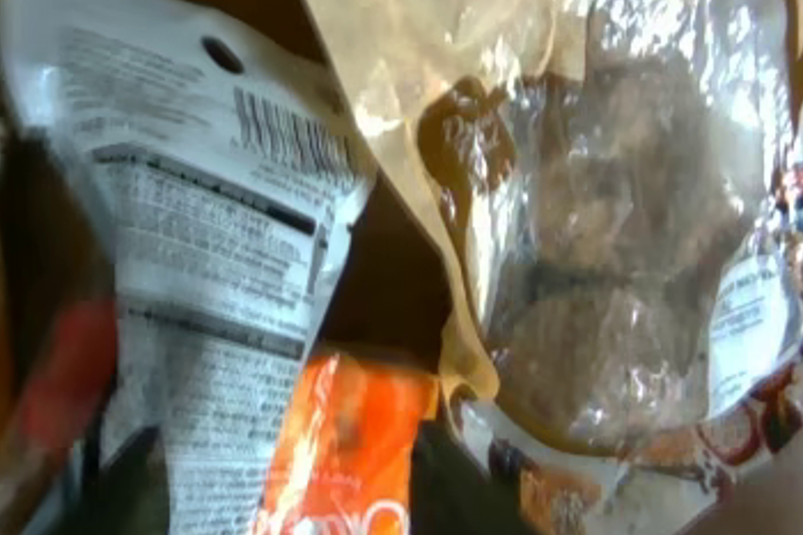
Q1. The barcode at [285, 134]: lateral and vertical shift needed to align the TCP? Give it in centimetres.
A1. left 0.1 centimetres and up 2.5 centimetres

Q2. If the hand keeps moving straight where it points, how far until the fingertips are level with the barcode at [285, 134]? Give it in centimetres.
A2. 5.3 centimetres

